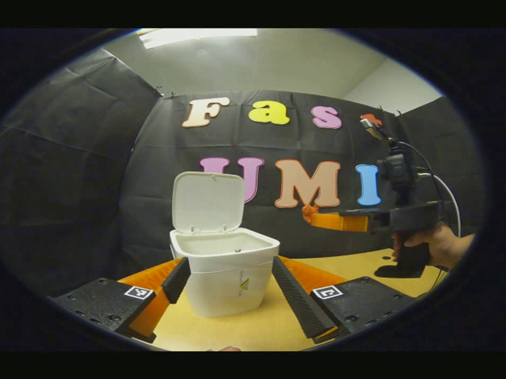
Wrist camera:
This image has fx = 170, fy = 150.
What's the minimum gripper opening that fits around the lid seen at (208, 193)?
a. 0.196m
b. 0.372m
a
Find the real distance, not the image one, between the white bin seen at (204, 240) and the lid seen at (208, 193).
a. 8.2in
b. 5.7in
b
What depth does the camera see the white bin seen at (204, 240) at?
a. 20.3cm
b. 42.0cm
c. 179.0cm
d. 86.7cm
b
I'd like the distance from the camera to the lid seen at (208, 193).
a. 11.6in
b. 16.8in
b
